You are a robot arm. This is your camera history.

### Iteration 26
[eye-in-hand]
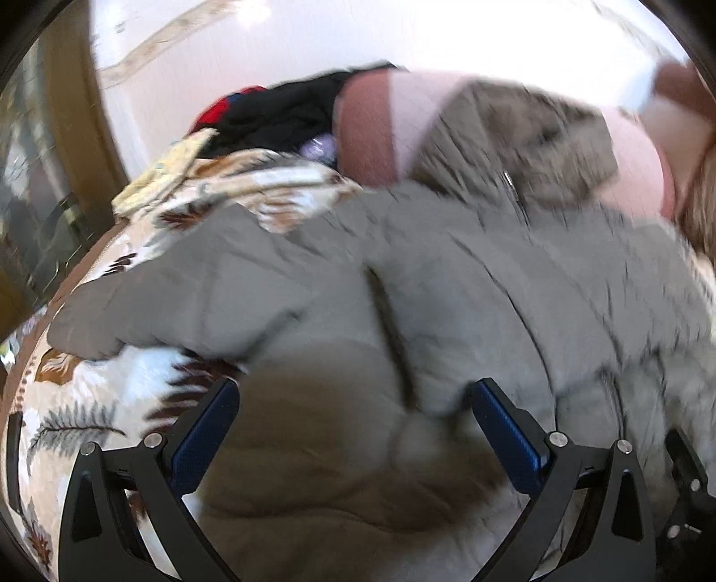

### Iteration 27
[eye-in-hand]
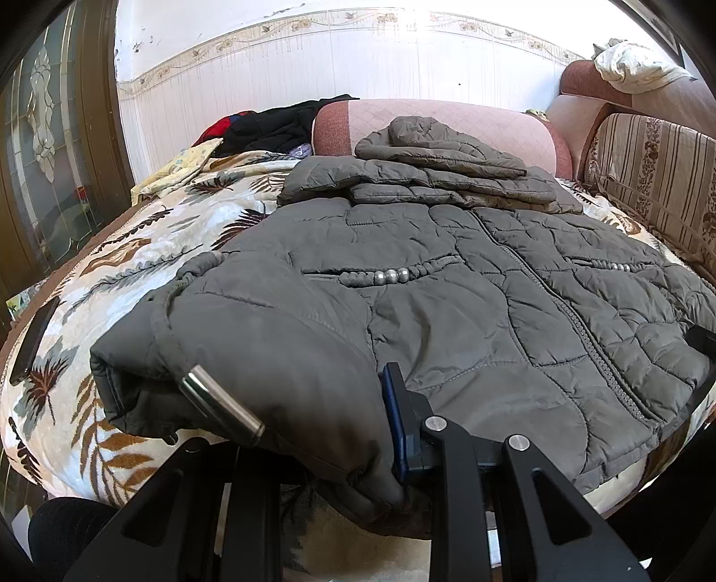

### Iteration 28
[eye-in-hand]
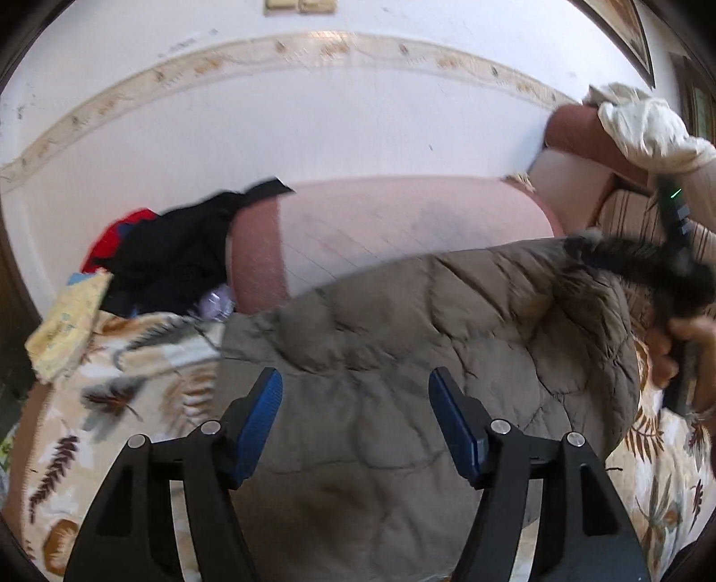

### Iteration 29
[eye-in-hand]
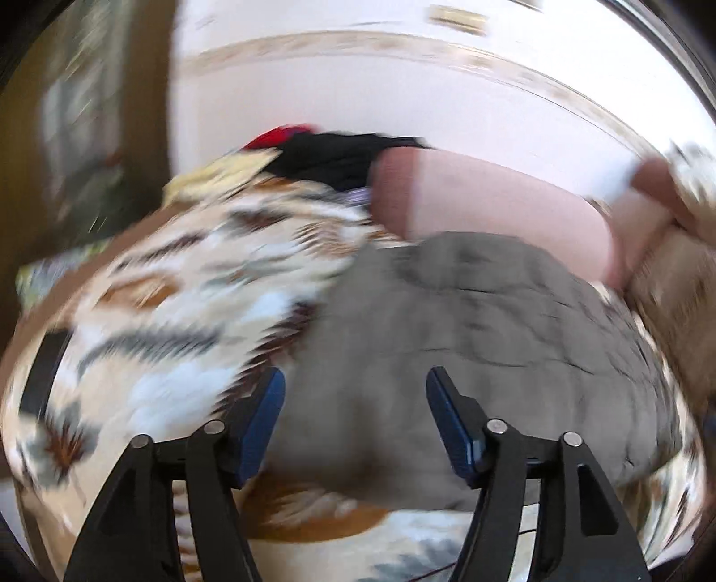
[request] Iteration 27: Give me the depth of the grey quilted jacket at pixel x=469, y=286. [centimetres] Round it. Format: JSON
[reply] {"estimate_cm": 18}
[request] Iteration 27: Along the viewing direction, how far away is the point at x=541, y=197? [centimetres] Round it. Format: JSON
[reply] {"estimate_cm": 31}
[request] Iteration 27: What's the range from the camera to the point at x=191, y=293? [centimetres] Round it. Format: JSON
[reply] {"estimate_cm": 8}
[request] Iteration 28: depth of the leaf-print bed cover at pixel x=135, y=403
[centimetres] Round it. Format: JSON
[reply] {"estimate_cm": 30}
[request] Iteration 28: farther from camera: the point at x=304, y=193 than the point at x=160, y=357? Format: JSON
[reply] {"estimate": true}
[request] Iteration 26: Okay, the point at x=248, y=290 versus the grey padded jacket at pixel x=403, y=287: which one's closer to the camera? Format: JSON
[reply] {"estimate": "grey padded jacket at pixel x=403, y=287"}
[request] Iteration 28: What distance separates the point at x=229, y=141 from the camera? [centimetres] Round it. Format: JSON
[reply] {"estimate_cm": 50}
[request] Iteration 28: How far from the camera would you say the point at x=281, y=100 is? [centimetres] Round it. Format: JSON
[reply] {"estimate_cm": 48}
